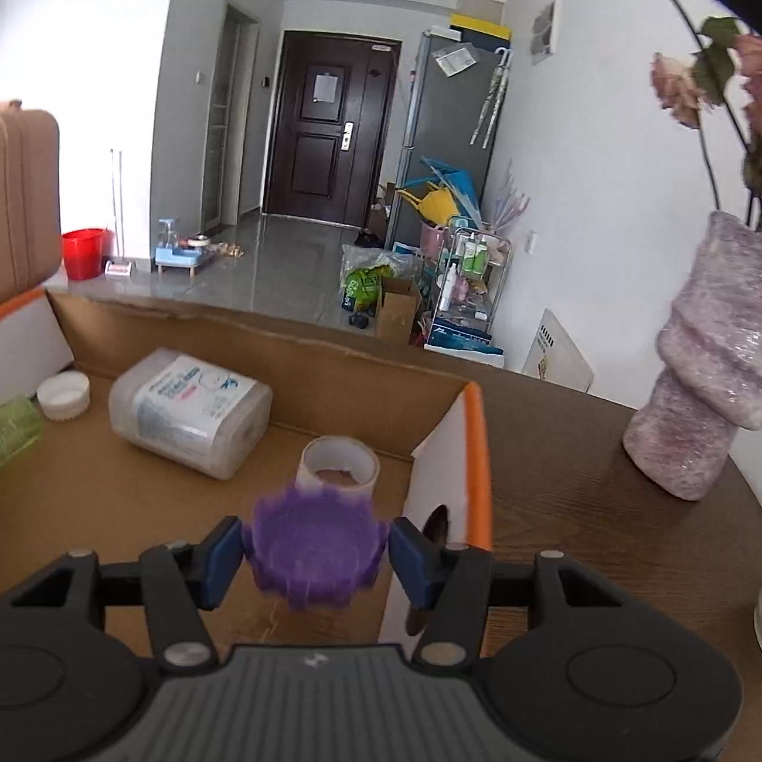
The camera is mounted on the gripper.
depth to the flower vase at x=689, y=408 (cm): 27
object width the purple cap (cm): 4
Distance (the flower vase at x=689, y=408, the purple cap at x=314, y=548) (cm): 34
